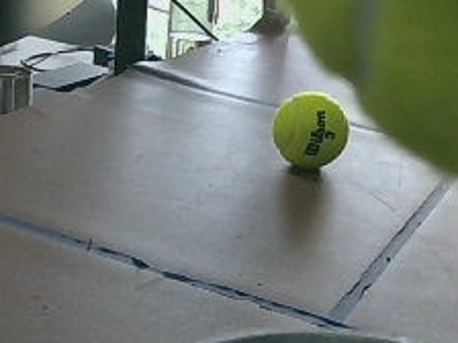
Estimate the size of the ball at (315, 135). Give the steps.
Actual size ≈ 6.2 cm
Endpoints: (285, 105), (336, 156)
Size in the image = √((336 - 285)² + (156 - 105)²) = 72 px
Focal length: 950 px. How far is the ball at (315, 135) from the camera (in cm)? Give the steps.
Distance from the camera = focal length · actual size / size in the image = 950 · 6.2 / 72 = 81.8 cm
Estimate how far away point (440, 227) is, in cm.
75.1
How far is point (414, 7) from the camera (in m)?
0.141
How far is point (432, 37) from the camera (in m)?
0.141
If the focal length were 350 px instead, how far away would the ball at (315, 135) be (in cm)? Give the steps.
Distance from the camera = focal length · actual size / size in the image = 350 · 6.2 / 72 = 30.1 cm
